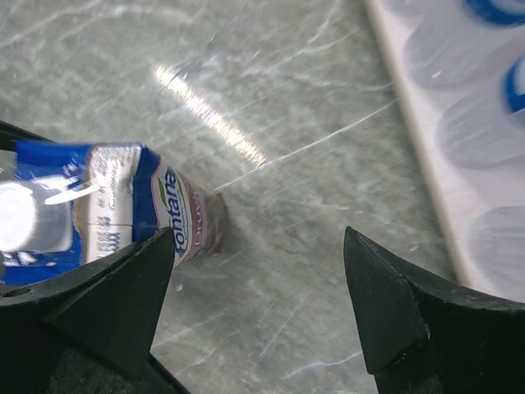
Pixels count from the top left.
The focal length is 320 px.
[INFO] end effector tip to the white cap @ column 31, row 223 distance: 9.2 cm
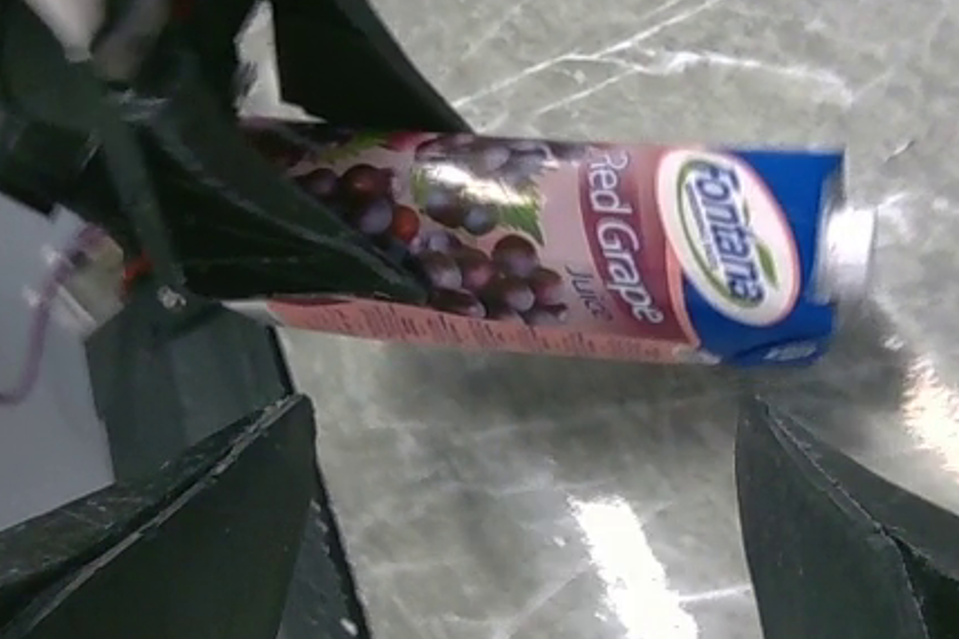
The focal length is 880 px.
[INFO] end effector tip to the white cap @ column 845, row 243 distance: 17.5 cm
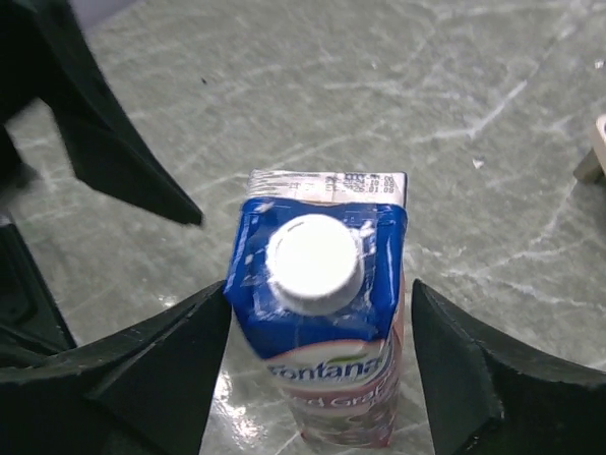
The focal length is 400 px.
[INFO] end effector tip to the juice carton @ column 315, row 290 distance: 2.5 cm
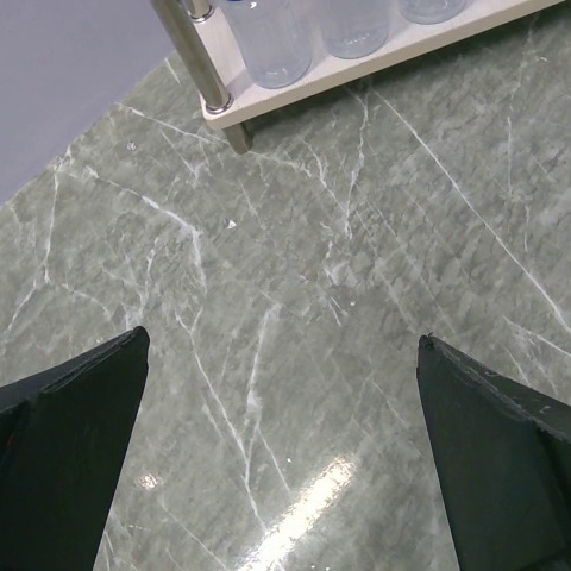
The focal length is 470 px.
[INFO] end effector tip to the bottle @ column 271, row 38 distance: 36.6 cm
